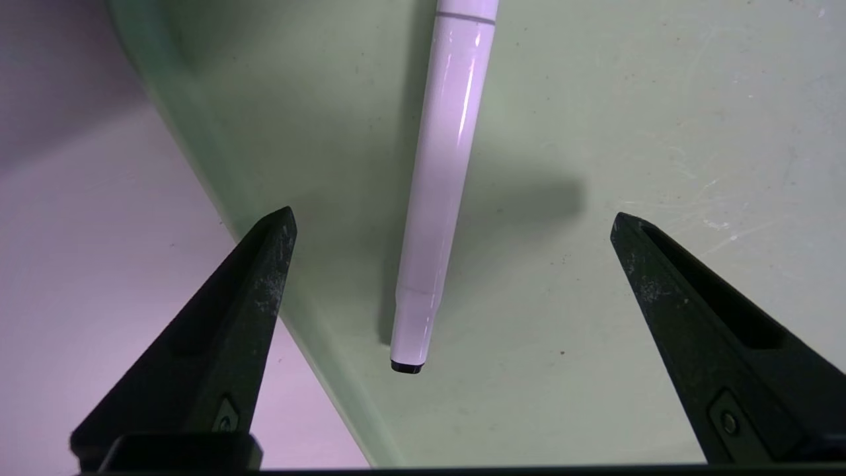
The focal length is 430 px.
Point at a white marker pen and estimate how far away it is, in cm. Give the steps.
Location: (441, 184)
Edge pixels: (412, 180), (463, 188)
Apparent size = sqrt((463 - 412)**2 + (188 - 180)**2) = 52 px
True size ~ 1.6 cm
Distance from the camera = focal length * true size / apparent size = 430 * 1.6 / 52 = 13.2 cm
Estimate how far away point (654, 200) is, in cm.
14.1
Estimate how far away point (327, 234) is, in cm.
15.0
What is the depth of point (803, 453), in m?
0.06
